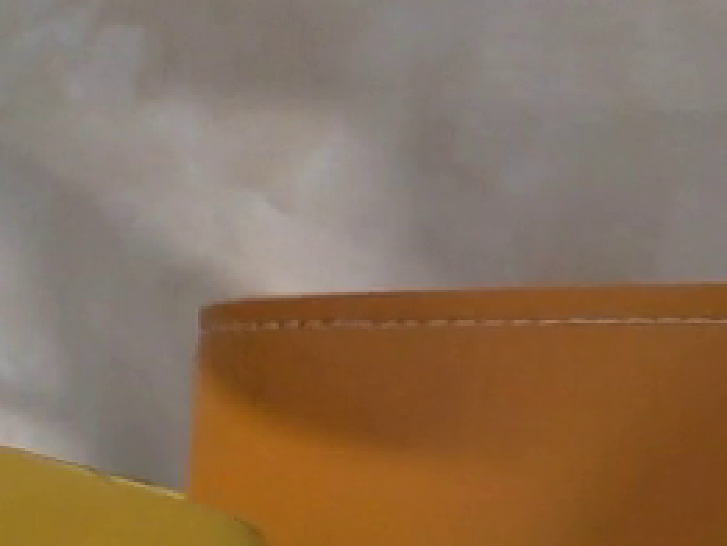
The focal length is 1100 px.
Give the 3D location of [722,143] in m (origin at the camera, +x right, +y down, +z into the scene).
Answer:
(0.047, -0.017, 0.141)

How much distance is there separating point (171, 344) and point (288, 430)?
0.081m

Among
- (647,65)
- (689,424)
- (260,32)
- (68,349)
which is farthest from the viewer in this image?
(68,349)

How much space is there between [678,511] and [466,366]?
0.081 ft

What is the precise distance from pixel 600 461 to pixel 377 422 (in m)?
0.024

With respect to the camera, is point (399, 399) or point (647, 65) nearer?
point (399, 399)

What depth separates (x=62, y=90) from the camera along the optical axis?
8.43 inches

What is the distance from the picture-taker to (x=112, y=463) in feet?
0.671

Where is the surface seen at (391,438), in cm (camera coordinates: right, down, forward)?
(0.3, 1.7, 11.1)

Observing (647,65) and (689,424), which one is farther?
(647,65)

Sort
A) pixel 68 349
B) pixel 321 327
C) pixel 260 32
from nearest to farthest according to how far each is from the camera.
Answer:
1. pixel 321 327
2. pixel 260 32
3. pixel 68 349

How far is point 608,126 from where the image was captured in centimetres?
15.0

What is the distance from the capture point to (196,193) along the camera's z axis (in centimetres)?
19.4

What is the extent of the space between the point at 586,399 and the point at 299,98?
0.312 ft

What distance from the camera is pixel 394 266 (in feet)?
0.556

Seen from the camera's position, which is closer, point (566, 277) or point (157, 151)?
point (566, 277)

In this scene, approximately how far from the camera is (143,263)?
0.201 m

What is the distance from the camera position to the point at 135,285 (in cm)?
20.2

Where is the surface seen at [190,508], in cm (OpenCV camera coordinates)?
(-1.4, 1.9, 8.9)

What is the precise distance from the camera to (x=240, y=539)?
92 millimetres

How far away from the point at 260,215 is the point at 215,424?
0.064 m

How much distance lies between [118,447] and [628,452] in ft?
0.417

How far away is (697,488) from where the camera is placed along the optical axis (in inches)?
3.73
